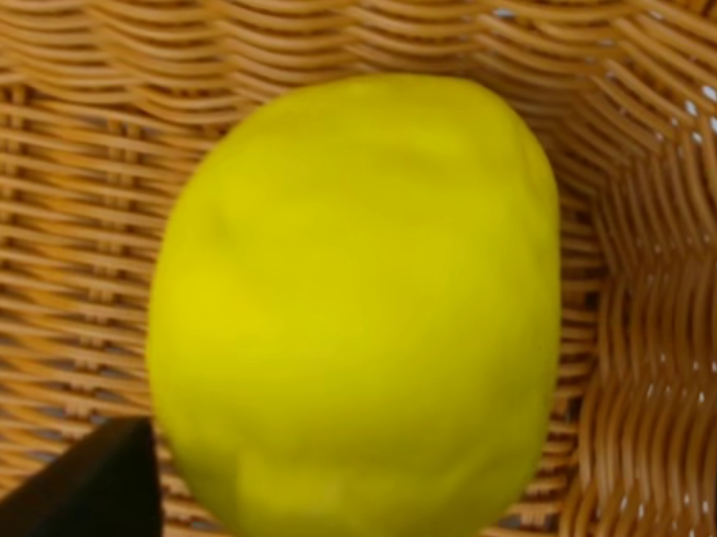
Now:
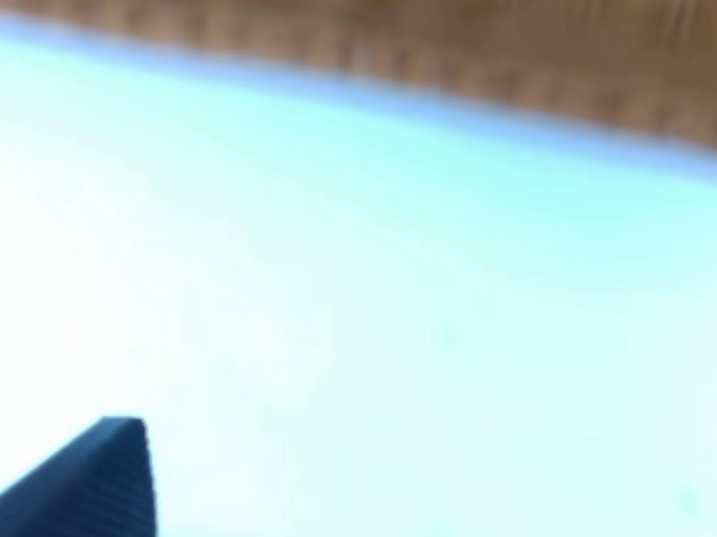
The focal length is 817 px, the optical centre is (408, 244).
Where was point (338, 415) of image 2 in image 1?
out of view
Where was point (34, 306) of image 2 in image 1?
out of view
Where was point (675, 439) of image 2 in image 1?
out of view
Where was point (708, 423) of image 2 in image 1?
out of view
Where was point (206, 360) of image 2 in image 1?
out of view
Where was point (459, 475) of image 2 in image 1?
out of view
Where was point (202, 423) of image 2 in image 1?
out of view
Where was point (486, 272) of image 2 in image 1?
out of view
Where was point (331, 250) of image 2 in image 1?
out of view
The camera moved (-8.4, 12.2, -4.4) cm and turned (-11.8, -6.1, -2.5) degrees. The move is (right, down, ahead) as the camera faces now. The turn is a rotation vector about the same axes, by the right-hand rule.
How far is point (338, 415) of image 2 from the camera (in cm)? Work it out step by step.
Same point in image 1: out of view, so can't triangulate
Estimated depth ≈ 30.4 cm
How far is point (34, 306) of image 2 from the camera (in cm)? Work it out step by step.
Same point in image 1: out of view, so can't triangulate
Estimated depth ≈ 30.9 cm
